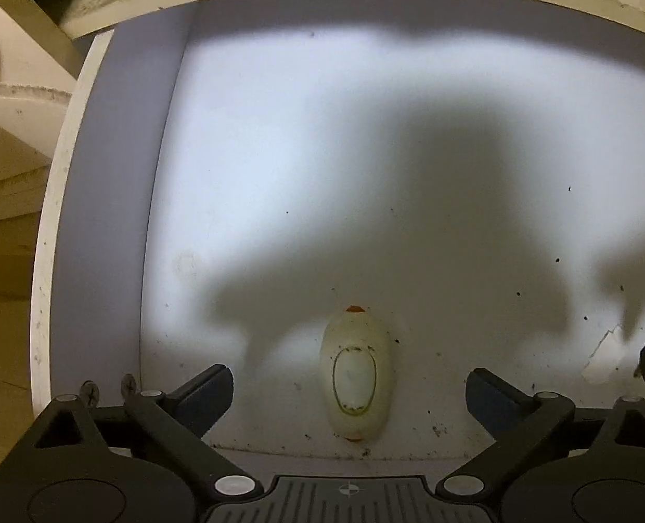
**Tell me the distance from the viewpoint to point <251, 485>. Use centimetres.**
6.0 centimetres

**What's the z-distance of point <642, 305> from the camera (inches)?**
6.1 inches

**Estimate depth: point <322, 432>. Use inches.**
6.6 inches

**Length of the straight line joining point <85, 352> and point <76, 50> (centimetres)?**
14.5 centimetres

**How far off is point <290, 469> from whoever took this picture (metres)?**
0.165 metres

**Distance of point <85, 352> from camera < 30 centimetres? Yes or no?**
Yes

